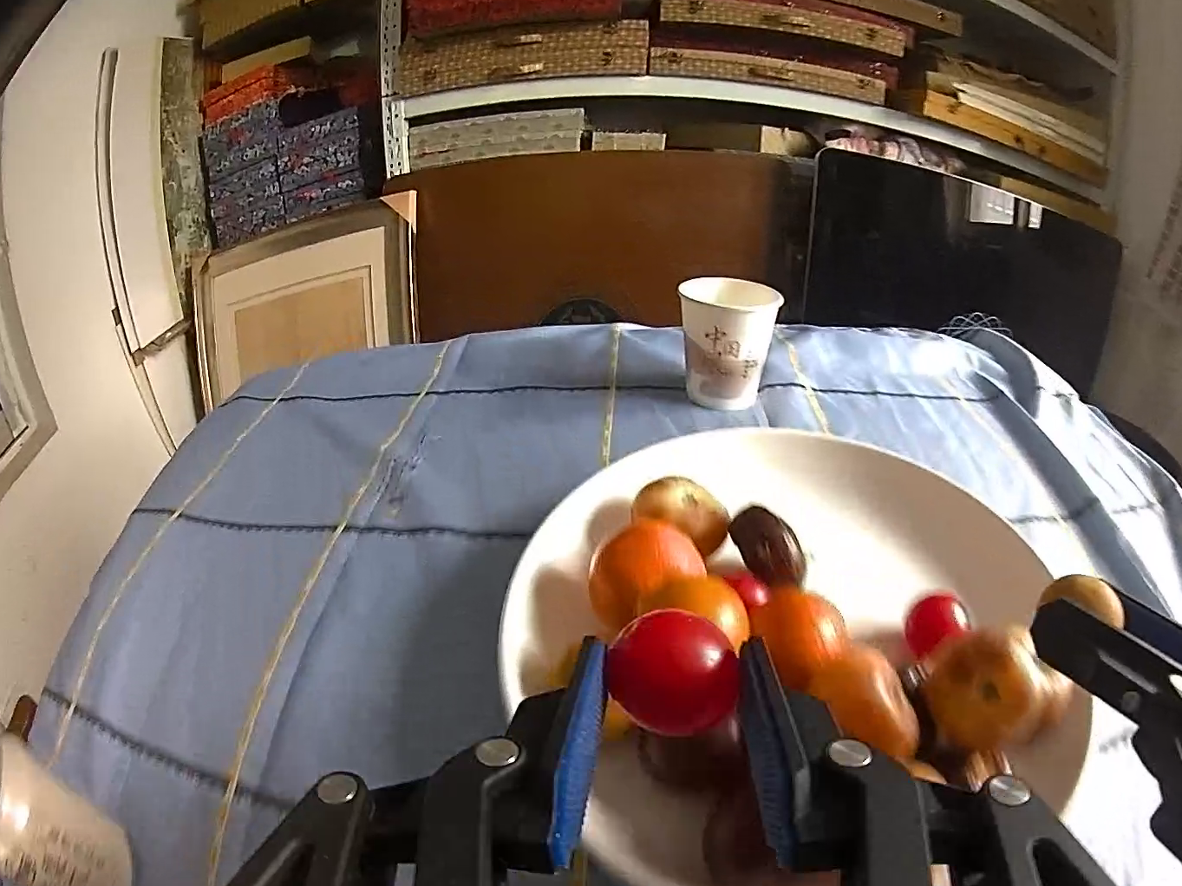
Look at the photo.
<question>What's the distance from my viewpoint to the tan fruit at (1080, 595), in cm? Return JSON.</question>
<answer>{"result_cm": 11.4}</answer>
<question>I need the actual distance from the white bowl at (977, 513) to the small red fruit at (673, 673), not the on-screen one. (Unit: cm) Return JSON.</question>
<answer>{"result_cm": 22.3}</answer>
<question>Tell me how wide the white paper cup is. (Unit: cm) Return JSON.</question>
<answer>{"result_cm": 6.0}</answer>
